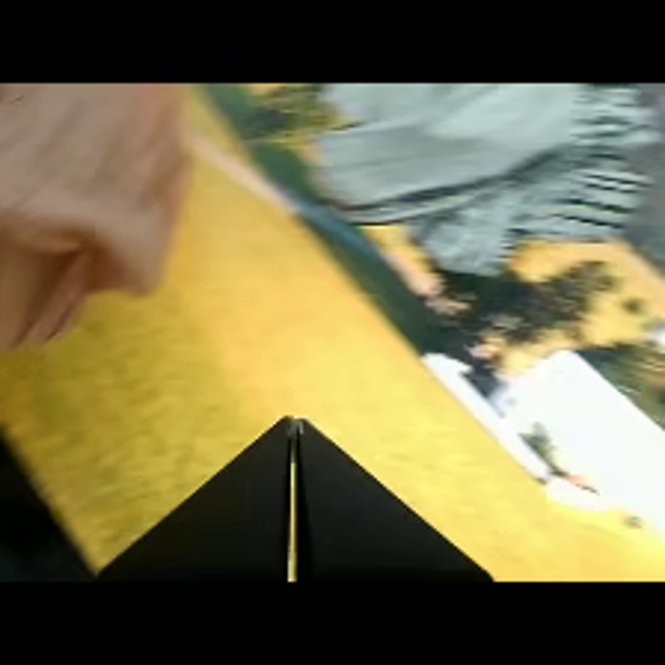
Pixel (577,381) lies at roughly 18 inches from the camera.
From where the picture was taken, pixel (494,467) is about 18 inches away.
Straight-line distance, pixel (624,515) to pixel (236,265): 12 inches.
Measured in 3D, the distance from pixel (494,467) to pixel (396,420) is 3 inches.
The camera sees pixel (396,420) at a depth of 18 inches.
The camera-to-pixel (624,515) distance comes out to 17 inches.
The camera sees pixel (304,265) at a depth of 20 inches.
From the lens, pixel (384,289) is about 19 inches away.
